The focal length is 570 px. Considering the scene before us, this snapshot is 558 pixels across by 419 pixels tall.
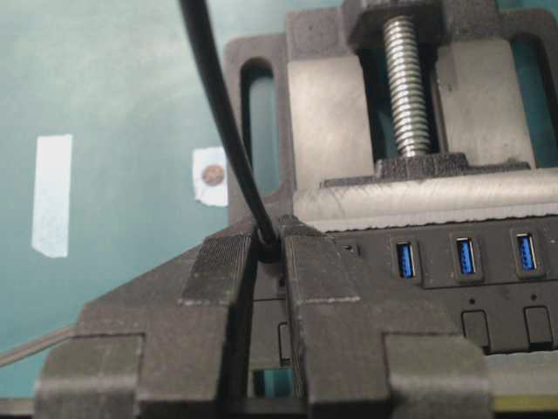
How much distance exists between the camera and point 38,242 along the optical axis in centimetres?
27.0

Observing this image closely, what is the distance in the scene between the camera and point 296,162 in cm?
23.9

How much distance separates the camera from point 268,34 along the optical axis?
281mm

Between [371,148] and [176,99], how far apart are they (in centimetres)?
10.1

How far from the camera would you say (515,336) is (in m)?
0.188

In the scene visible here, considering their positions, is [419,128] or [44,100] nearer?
[419,128]

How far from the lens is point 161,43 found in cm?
29.5

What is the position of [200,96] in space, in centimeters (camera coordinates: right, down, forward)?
(-3.8, -6.0, 28.4)

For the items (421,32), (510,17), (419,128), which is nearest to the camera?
(419,128)

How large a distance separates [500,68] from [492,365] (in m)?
0.129

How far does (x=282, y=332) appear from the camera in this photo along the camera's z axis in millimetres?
193

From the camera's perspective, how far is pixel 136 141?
281 mm

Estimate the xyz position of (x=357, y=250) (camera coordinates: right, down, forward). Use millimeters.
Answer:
(29, 12, 199)

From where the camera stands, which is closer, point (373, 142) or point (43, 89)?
point (373, 142)

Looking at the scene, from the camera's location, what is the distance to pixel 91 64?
29.5 cm

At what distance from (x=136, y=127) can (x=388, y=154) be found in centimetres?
12.4

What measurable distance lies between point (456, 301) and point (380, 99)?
11.7 cm
